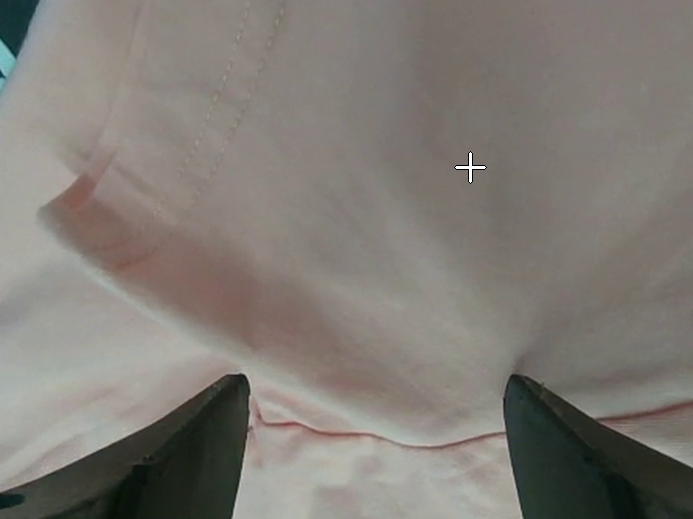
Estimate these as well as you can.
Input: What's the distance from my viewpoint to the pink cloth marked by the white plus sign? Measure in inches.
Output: It's about 5.1 inches away.
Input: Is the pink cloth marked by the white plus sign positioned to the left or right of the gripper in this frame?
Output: Easy: right.
